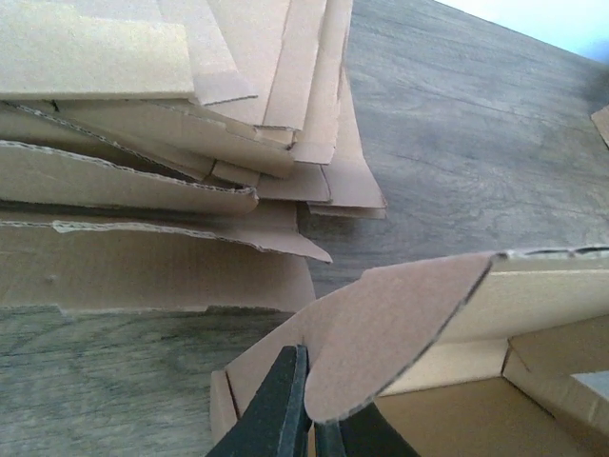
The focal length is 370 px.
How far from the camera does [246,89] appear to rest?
0.17 meters

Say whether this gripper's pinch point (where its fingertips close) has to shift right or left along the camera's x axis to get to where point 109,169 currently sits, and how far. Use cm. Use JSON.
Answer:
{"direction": "left", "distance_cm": 7.4}

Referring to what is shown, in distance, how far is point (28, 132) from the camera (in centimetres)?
17.7

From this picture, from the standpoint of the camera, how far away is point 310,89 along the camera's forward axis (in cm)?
26.5

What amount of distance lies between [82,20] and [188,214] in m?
0.09

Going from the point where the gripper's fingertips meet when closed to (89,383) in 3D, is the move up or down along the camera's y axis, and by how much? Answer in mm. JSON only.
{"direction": "down", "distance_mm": 34}

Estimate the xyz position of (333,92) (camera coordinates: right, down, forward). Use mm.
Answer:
(18, -101, 270)

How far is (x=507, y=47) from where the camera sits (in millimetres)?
488

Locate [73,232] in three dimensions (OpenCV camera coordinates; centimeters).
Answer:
(-11.2, 0.0, 17.6)

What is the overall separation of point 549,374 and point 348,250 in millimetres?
134

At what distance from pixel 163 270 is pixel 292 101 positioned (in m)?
0.15

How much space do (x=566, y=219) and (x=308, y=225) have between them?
0.28 m

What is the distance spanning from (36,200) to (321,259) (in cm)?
13.1

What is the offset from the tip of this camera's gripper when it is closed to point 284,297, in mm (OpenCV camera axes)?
(-13, -1, 97)

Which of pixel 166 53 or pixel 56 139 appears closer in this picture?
pixel 166 53

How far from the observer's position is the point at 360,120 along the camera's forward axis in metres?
0.32

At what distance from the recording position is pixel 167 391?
0.18m

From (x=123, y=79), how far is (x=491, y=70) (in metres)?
0.44

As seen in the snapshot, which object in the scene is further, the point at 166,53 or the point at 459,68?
the point at 459,68

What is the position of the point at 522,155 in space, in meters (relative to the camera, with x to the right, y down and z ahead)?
(0.225, -0.080, 0.388)

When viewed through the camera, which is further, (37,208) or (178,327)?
(178,327)

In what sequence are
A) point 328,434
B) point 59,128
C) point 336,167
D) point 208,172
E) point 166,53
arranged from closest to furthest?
point 328,434
point 166,53
point 59,128
point 208,172
point 336,167

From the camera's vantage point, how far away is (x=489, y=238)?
0.31 m

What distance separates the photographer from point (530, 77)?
0.47 m

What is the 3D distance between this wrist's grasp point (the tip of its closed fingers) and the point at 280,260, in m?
0.12

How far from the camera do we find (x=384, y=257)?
26.3 centimetres

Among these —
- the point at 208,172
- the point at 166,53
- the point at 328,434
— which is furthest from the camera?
the point at 208,172
